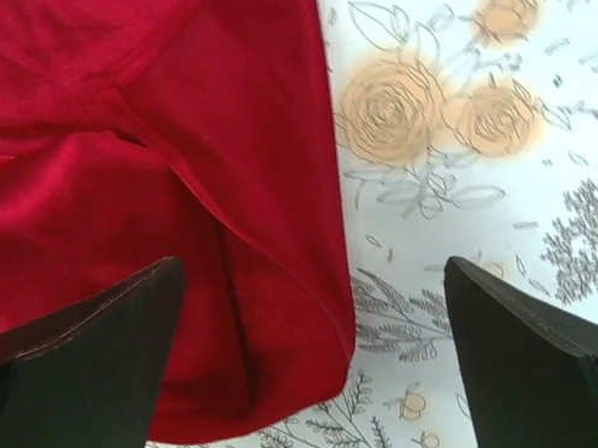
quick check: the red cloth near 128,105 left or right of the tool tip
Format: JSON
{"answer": "left"}
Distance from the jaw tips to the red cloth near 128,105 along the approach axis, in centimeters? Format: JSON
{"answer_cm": 9}
